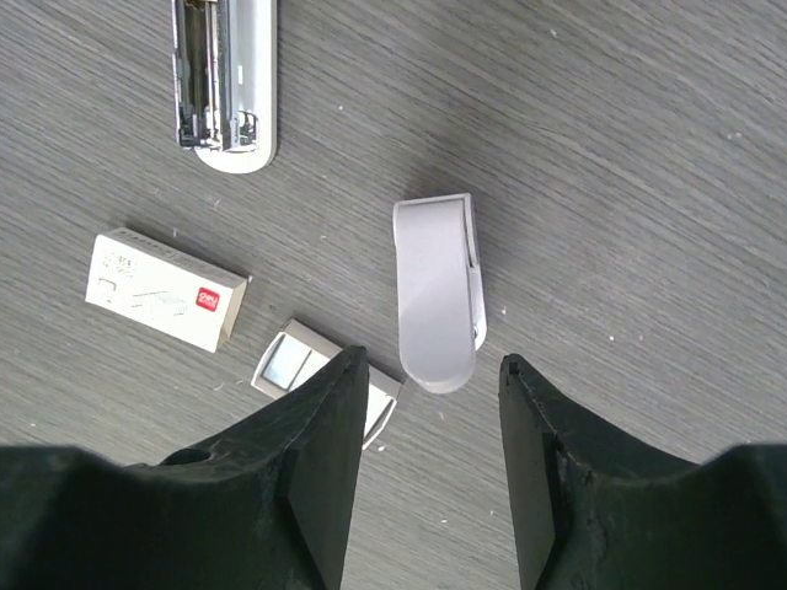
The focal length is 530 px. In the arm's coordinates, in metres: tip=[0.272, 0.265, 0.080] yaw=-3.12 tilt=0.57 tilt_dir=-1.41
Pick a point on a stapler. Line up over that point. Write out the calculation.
Stapler: at (223, 58)
Spot straight below the gripper: (436, 337)
Offset right in the picture: about -0.071 m
Offset up in the picture: about 0.082 m
Picture right, in the arm's axes = (cos(yaw), sin(yaw)) = (cos(-3.12), sin(-3.12)) = (-1.000, -0.022)
Picture up, in the arm's axes = (-sin(yaw), cos(yaw)) = (0.022, -1.000)
Move = offset right * picture right + offset up * picture up = -0.071 * (-1.000, -0.022) + 0.082 * (0.022, -1.000) = (0.073, -0.080) m
Goal = tip + move = (0.272, 0.265) + (0.073, -0.080) = (0.345, 0.185) m
Distance to move = sqrt(0.073^2 + (-0.080)^2) = 0.108 m
Lined up to begin with (within 0.02 m)? 0.108 >= 0.02, so no
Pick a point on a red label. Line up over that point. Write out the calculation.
Red label: at (205, 298)
Spot straight below the gripper: (436, 337)
Offset right in the picture: about -0.093 m
Offset up in the picture: about -0.003 m
Picture right, in the arm's axes = (cos(yaw), sin(yaw)) = (cos(-3.12), sin(-3.12)) = (-1.000, -0.022)
Picture up, in the arm's axes = (-sin(yaw), cos(yaw)) = (0.022, -1.000)
Move = offset right * picture right + offset up * picture up = -0.093 * (-1.000, -0.022) + (-0.003) * (0.022, -1.000) = (0.093, 0.005) m
Goal = tip + move = (0.272, 0.265) + (0.093, 0.005) = (0.365, 0.270) m
Distance to move = sqrt(0.093^2 + 0.005^2) = 0.093 m
Lined up to begin with (within 0.02 m)? 0.093 >= 0.02, so no
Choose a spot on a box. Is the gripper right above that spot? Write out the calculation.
Box: at (154, 285)
Spot straight below the gripper: (436, 337)
Offset right in the picture: about -0.113 m
Offset up in the picture: about 0.001 m
Picture right, in the arm's axes = (cos(yaw), sin(yaw)) = (cos(-3.12), sin(-3.12)) = (-1.000, -0.022)
Picture up, in the arm's axes = (-sin(yaw), cos(yaw)) = (0.022, -1.000)
Move = offset right * picture right + offset up * picture up = -0.113 * (-1.000, -0.022) + 0.001 * (0.022, -1.000) = (0.113, 0.001) m
Goal = tip + move = (0.272, 0.265) + (0.113, 0.001) = (0.385, 0.266) m
Distance to move = sqrt(0.113^2 + 0.001^2) = 0.113 m
Lined up (within 0.02 m)? 0.113 >= 0.02, so no
